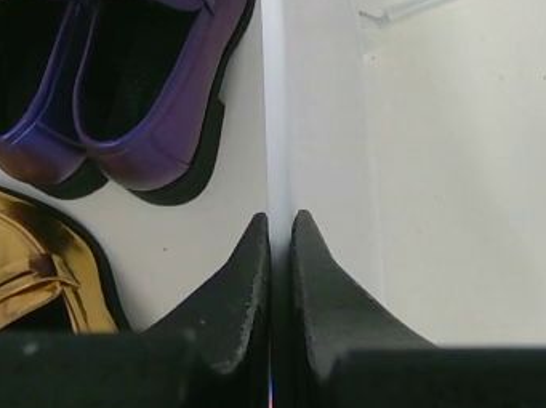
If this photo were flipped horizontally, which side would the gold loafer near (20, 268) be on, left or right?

right

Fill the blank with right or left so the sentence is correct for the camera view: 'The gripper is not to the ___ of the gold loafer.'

left

